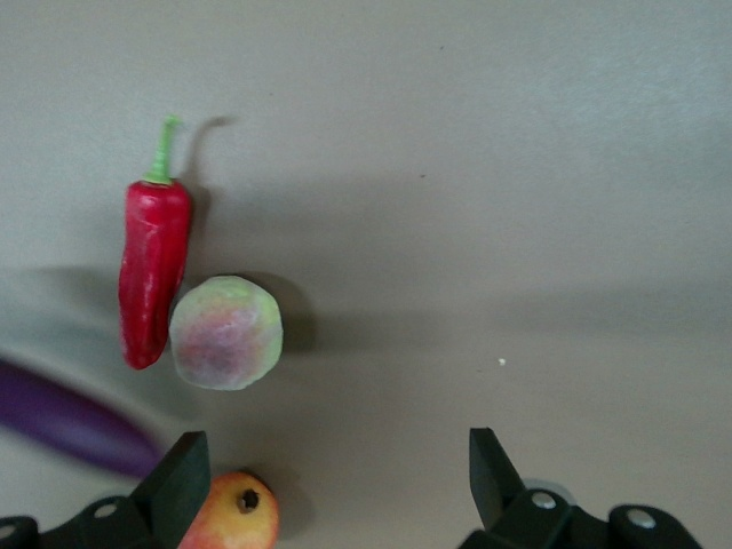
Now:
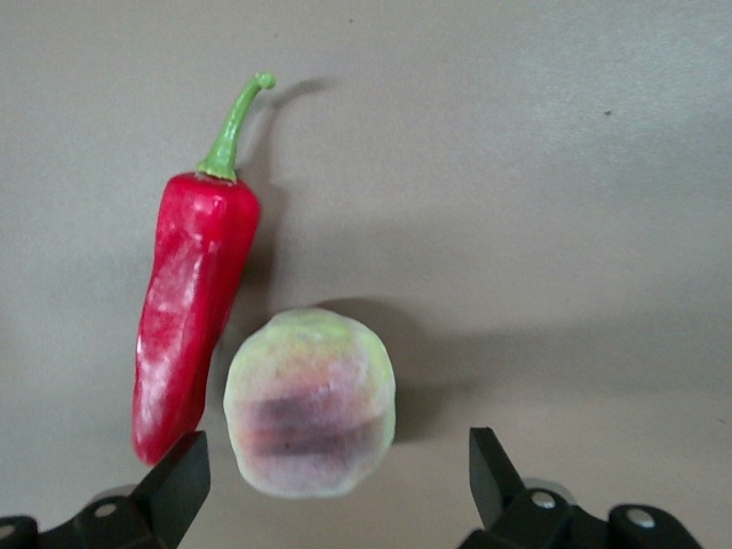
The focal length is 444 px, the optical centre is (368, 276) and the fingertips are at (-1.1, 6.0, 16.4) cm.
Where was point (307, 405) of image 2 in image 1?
[216, 334]
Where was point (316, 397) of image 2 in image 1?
[222, 330]
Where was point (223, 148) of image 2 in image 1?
[158, 164]
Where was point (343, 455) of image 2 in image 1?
[236, 365]
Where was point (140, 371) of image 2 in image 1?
[119, 308]
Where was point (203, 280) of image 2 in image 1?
[156, 252]
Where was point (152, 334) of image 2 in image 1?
[126, 285]
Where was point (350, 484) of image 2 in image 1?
[240, 382]
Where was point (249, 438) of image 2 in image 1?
[182, 350]
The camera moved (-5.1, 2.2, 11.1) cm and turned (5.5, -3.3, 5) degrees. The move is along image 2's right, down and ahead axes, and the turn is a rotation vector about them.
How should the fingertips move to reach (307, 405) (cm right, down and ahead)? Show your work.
Same point in image 1: (216, 334)
Lens distortion: small
Without the rotation = (216, 334) rotated by (-5.5, 3.3, -5) degrees = (249, 389)
Parallax in x = 249 − 307 = -58 px
Pixels from centre = 249 − 368 = -119 px
Depth = (focal length × move right − pixels from centre × move ahead) ÷ parallax = (444 × (-5.1) − (-119) × 11.1) ÷ (-58) = (-2264.4 − (-1320.9)) ÷ (-58) = -943.5 ÷ (-58) = 16.3 cm
Right of the camera = (x − centre x) × depth ÷ focal length = (307 − 368) × 16.3 ÷ 444 = -2.2 cm
Down from the camera = (y − centre y) × depth ÷ focal length = (405 − 276) × 16.3 ÷ 444 = 4.7 cm
From the fingertips = (right, down, depth) − fingertips = (-2.2, 4.7, 16.3) − (-1.1, 6.0, 16.4) = (-1.1, -1.3, -0.1) cm
Between the fingers? maybe
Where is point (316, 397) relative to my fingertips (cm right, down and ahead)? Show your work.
Same point in image 1: (222, 330)
Lens distortion: small
Without the rotation = (222, 330) rotated by (-5.5, 3.3, -5) degrees = (255, 384)
Parallax in x = 255 − 316 = -61 px
Pixels from centre = 255 − 368 = -113 px
Depth = (focal length × move right − pixels from centre × move ahead) ÷ parallax = (444 × (-5.1) − (-113) × 11.1) ÷ (-61) = (-2264.4 − (-1254.3)) ÷ (-61) = -1010.1 ÷ (-61) = 16.6 cm
Right of the camera = (x − centre x) × depth ÷ focal length = (316 − 368) × 16.6 ÷ 444 = -1.9 cm
Down from the camera = (y − centre y) × depth ÷ focal length = (397 − 276) × 16.6 ÷ 444 = 4.5 cm
From the fingertips = (right, down, depth) − fingertips = (-1.9, 4.5, 16.6) − (-1.1, 6.0, 16.4) = (-0.8, -1.5, 0.2) cm
Between the fingers? maybe
